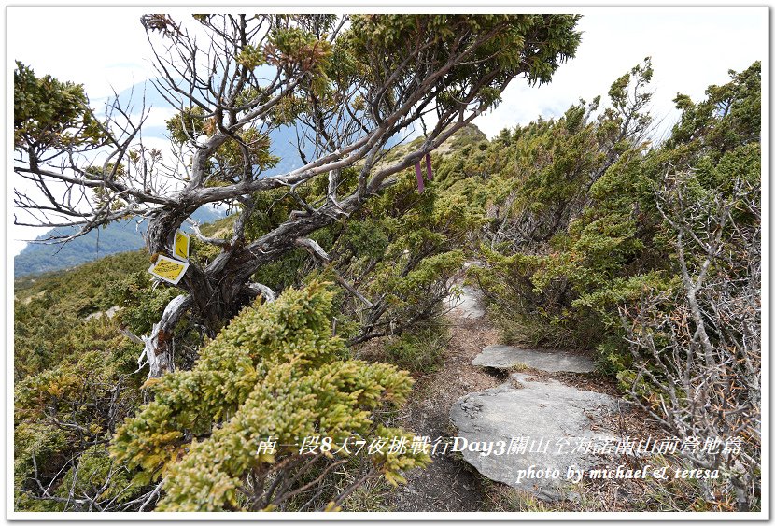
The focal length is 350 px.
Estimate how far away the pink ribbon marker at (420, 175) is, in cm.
347.2
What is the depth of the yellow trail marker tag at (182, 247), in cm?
324.8
